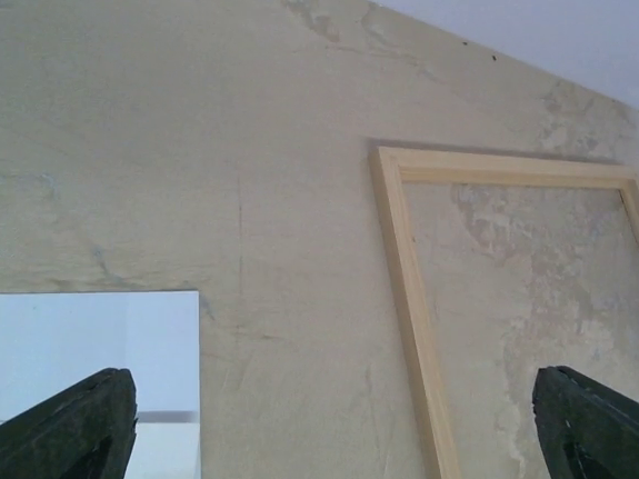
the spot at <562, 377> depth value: 83 millimeters
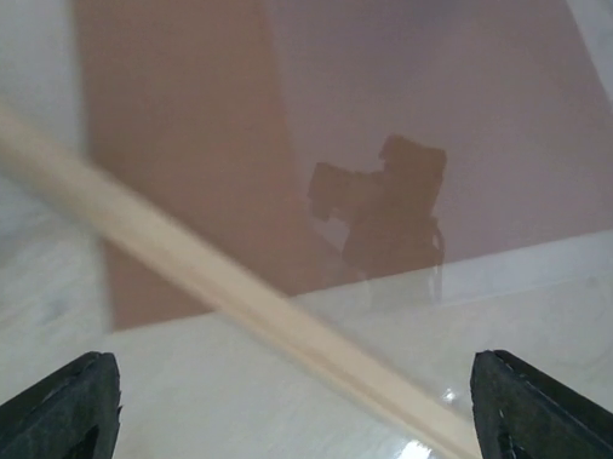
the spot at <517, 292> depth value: 316 millimeters
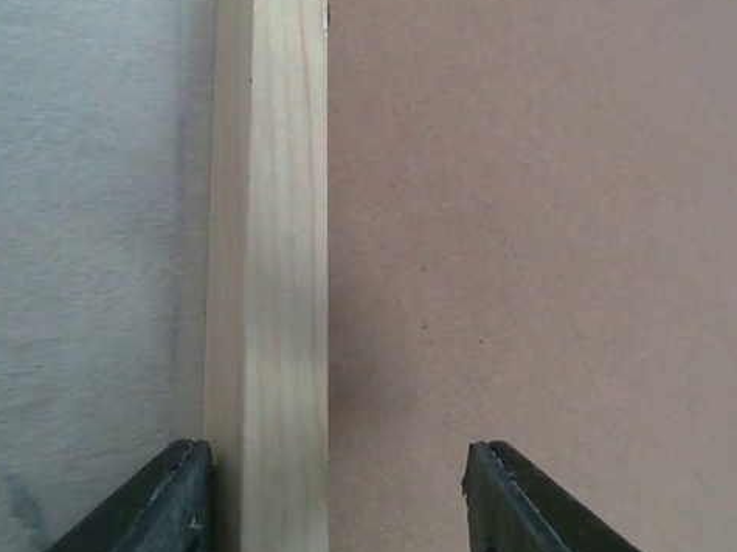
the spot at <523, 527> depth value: 71 millimeters
